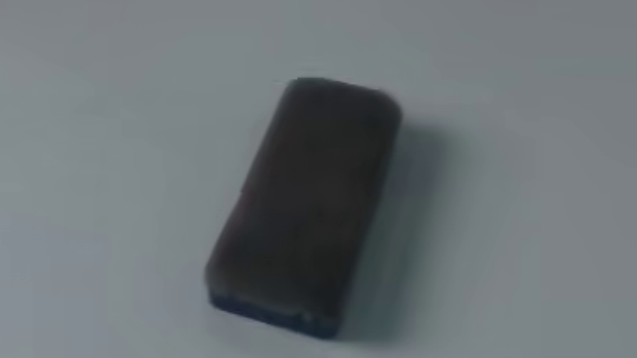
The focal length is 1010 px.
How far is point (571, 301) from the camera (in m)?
0.397
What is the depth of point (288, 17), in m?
0.505
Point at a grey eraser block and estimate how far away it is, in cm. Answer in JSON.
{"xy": [281, 264], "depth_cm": 38.6}
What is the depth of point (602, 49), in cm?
48.0
